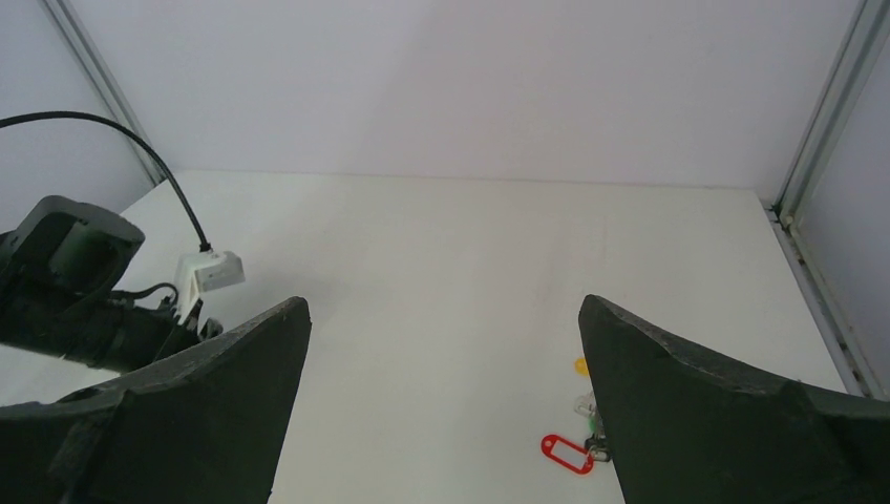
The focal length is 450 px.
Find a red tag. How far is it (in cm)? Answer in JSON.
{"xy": [560, 450], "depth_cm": 41.0}
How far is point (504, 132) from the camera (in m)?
0.73
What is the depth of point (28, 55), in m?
0.75
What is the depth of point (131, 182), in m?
0.93
